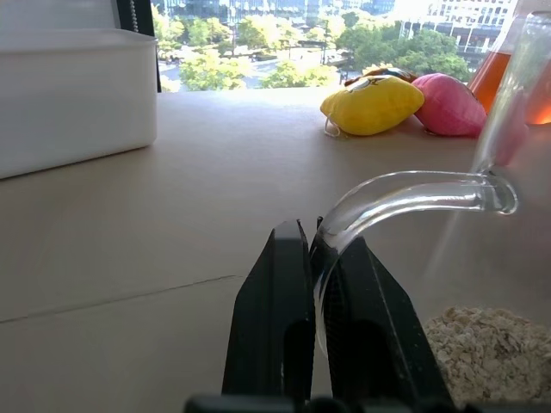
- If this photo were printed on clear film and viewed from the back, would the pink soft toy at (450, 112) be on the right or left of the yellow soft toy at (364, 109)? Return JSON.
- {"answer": "left"}
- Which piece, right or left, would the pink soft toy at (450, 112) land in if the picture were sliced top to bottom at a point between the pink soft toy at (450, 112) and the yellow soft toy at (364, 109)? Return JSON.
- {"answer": "right"}
